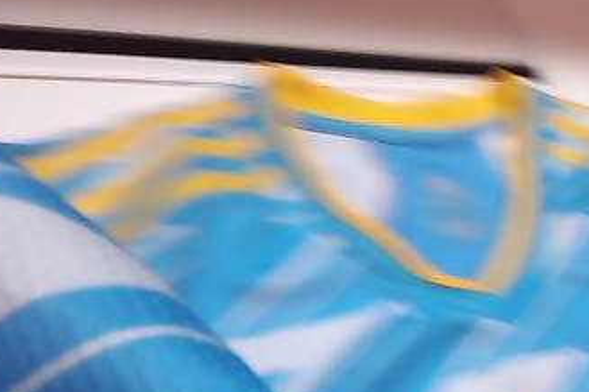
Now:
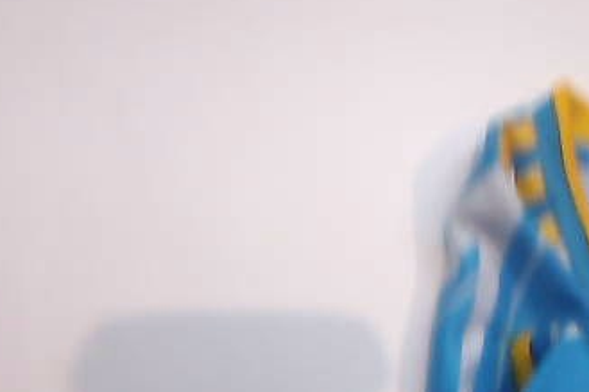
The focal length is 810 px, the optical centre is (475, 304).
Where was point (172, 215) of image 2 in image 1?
out of view
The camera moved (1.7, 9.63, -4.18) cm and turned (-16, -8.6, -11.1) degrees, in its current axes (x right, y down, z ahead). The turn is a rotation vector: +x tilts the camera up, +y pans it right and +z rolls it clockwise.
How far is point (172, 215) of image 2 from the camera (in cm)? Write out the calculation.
Same point in image 1: out of view, so can't triangulate
Estimated depth ≈ 24.9 cm
